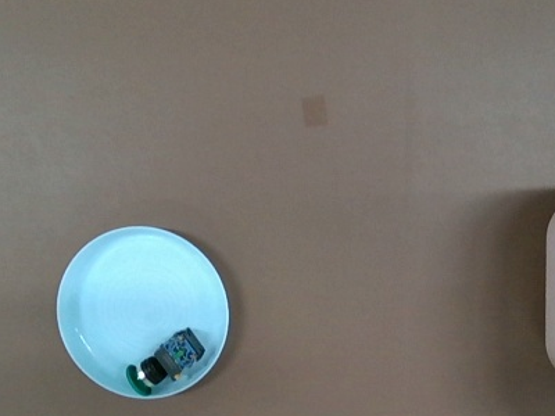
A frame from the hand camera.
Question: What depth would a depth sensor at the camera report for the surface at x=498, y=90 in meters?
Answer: 0.549

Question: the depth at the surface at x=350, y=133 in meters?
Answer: 0.562

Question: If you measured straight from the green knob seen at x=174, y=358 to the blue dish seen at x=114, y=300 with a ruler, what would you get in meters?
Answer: 0.095

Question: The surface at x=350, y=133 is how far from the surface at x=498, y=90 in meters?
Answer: 0.155

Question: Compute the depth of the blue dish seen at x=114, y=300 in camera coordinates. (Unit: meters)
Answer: 0.581

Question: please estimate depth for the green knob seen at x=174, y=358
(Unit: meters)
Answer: 0.547

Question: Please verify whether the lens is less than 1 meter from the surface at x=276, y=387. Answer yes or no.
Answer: Yes

